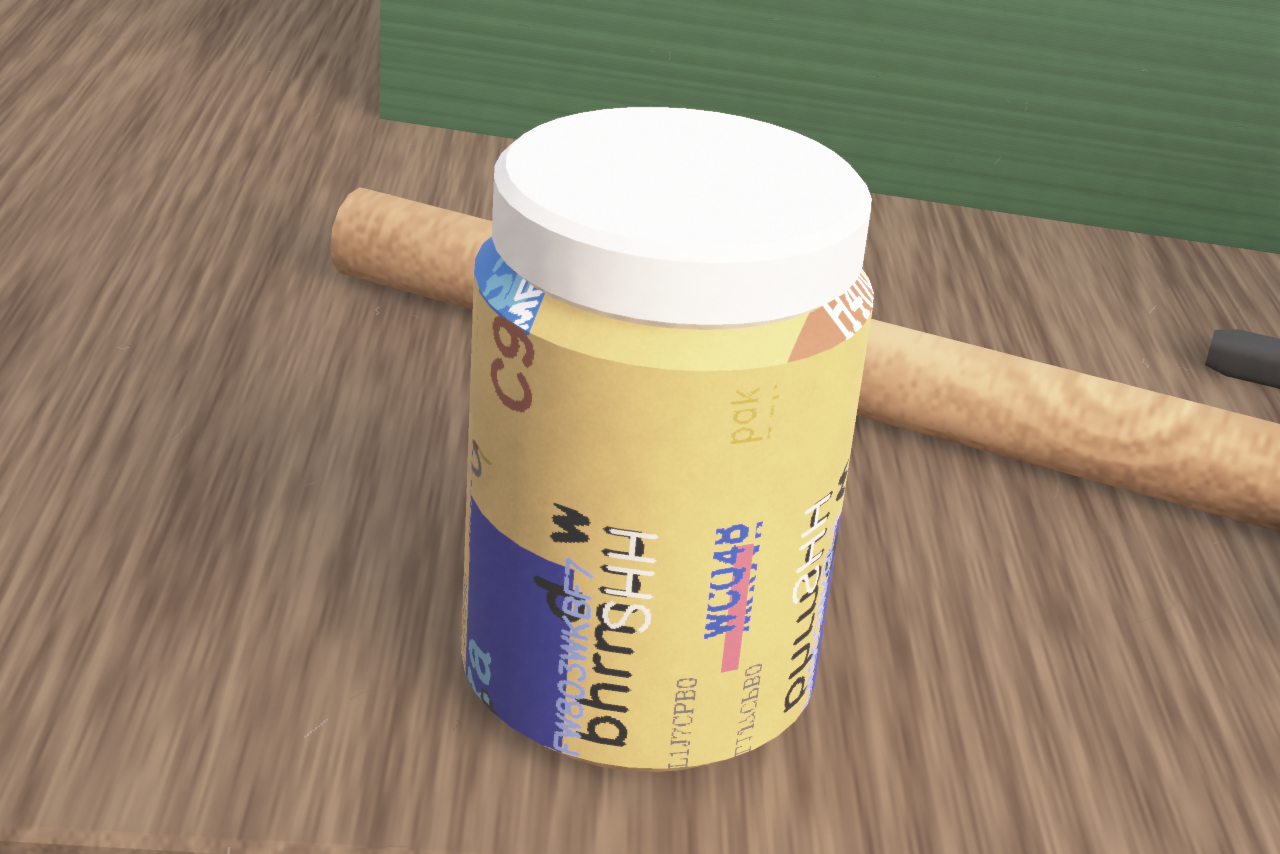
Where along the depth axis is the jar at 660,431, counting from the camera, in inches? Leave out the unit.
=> 12.1
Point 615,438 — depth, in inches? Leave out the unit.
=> 12.2
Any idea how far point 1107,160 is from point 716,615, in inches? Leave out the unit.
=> 12.3
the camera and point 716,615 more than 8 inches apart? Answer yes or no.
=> Yes.
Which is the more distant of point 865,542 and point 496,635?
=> point 865,542
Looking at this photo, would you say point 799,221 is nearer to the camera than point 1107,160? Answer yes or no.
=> Yes.
